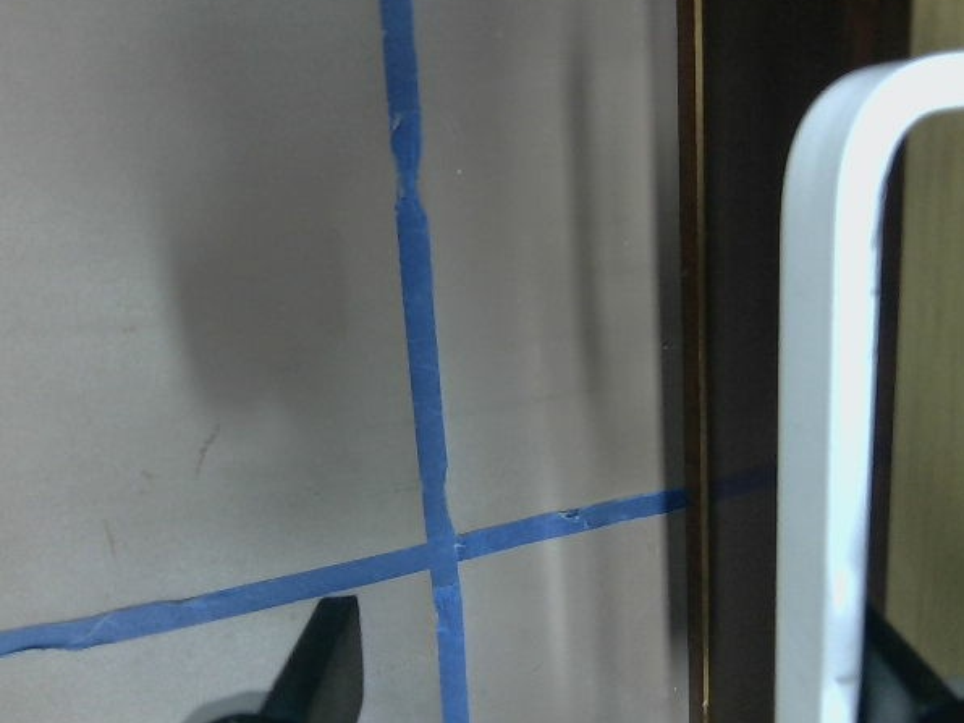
The gap between the jaw tips and the white handle at [835, 401] is about 0.069 m.
